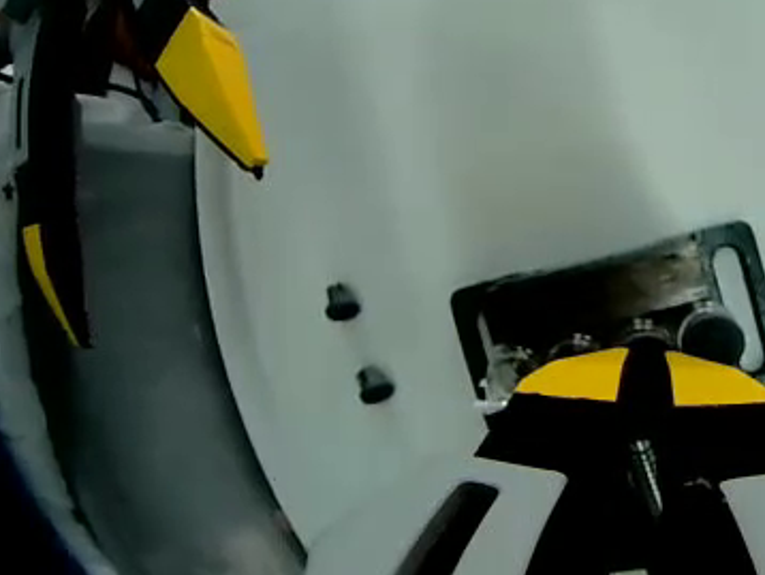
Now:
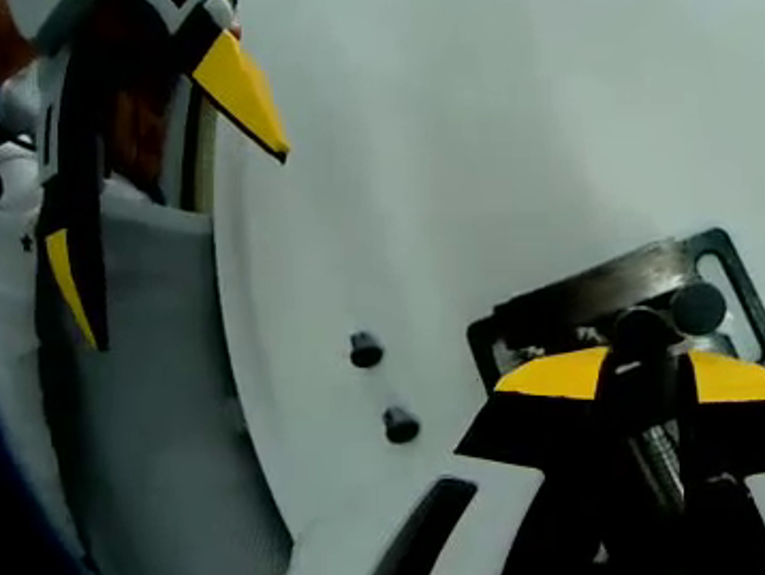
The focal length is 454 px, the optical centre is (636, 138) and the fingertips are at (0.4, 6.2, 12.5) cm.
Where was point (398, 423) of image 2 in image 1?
[374, 386]
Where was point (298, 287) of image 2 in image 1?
[279, 231]
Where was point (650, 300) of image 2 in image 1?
[661, 314]
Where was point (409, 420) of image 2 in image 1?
[384, 382]
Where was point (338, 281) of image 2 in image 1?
[327, 235]
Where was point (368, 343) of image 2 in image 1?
[346, 297]
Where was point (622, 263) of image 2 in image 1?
[635, 264]
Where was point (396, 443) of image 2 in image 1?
[370, 404]
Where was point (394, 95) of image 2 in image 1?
[404, 30]
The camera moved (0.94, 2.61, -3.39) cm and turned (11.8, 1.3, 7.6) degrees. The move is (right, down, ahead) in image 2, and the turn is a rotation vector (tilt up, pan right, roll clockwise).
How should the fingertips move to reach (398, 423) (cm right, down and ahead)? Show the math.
Match in image 1: (374, 386)
Lens distortion: large, but it has little effect on this depth
With the camera's turn undone = (374, 386) rotated by (-11.8, -1.3, -7.6) degrees = (364, 572)
Parallax in y = 572 - 423 = 149 px
Pixels from centre = 572 - 138 = 434 px
Depth = (focal length * move down - pixels from centre * move ahead) / parallax = (454 * 2.61 - 434 * (-3.39)) / 149 = (1184.94 - (-1471.26)) / 149 = 2656.2 / 149 = 17.8 cm
Right of the camera: about -12.3 cm
Down from the camera: about 14.8 cm
From the fingertips = (right, down, depth) - fingertips = (-12.3, 14.8, 17.8) - (0.4, 6.2, 12.5) = (-12.7, 8.6, 5.3) cm
Between the fingers? no
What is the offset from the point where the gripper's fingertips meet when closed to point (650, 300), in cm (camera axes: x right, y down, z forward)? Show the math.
Match in image 1: (661, 314)
Lens distortion: small
With the camera's turn undone = (661, 314) rotated by (-11.8, -1.3, -7.6) degrees = (685, 427)
Parallax in y = 427 - 300 = 127 px
Pixels from centre = 427 - 138 = 289 px
Depth = (focal length * move down - pixels from centre * move ahead) / parallax = (454 * 2.61 - 289 * (-3.39)) / 127 = (1184.94 - (-979.71)) / 127 = 2164.65 / 127 = 17.0 cm
Right of the camera: about 0.6 cm
Down from the camera: about 6.3 cm
From the fingertips = (right, down, depth) - fingertips = (0.6, 6.3, 17.0) - (0.4, 6.2, 12.5) = (0.2, 0.1, 4.5) cm
Between the fingers? no
